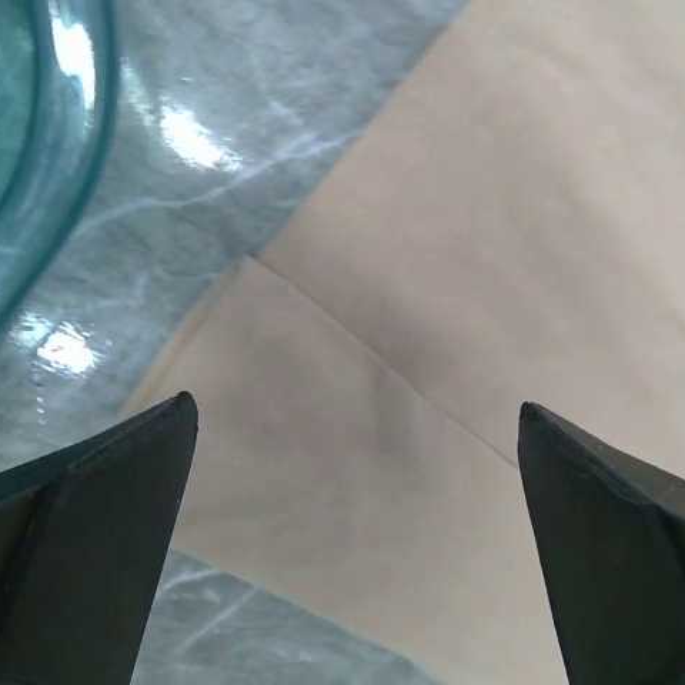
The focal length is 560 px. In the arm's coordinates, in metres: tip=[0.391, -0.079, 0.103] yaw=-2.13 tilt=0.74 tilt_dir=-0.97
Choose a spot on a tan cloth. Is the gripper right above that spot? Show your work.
Tan cloth: at (577, 221)
Spot straight below the gripper: (290, 345)
Error right in the picture: about 0.132 m
Error up in the picture: about 0.052 m
Picture right, in the arm's axes = (cos(yaw), sin(yaw)) = (cos(-2.13), sin(-2.13)) = (-0.531, -0.848)
Picture up, in the arm's axes = (-sin(yaw), cos(yaw)) = (0.848, -0.531)
Move = error right * picture right + error up * picture up = 0.132 * (-0.531, -0.848) + 0.052 * (0.848, -0.531) = (-0.026, -0.140) m
New position = tip + move = (0.391, -0.079) + (-0.026, -0.140) = (0.365, -0.219) m
Distance to move = sqrt((-0.026)^2 + (-0.140)^2) = 0.142 m
Lined up (within 0.02 m)? 0.142 >= 0.02, so no
